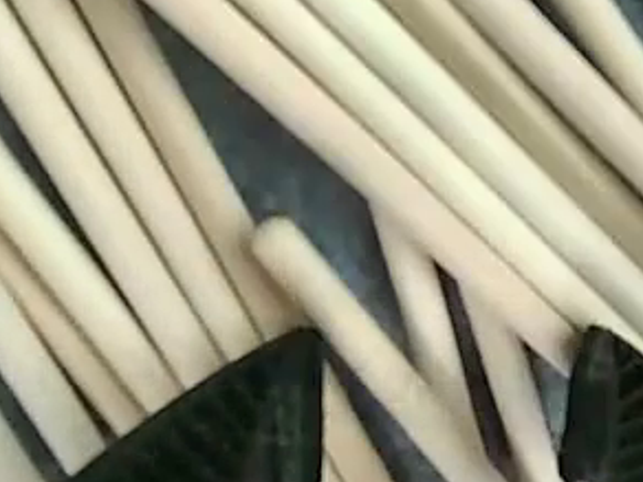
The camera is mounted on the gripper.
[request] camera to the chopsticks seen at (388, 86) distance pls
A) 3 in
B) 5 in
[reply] B
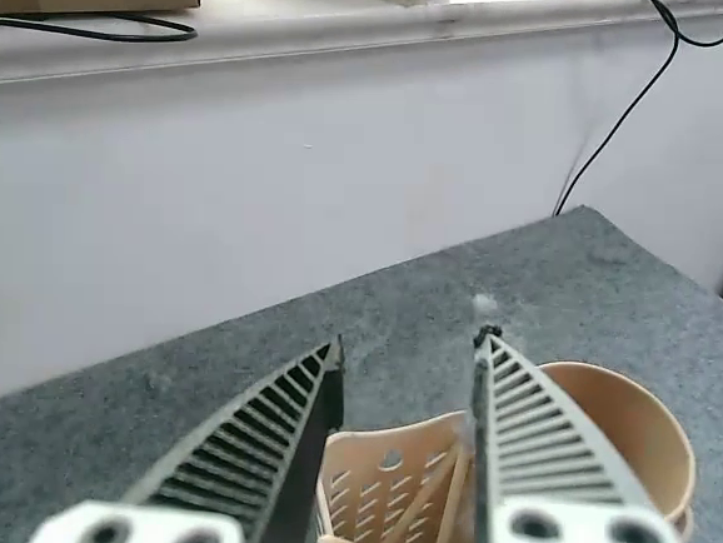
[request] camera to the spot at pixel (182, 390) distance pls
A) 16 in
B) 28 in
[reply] A
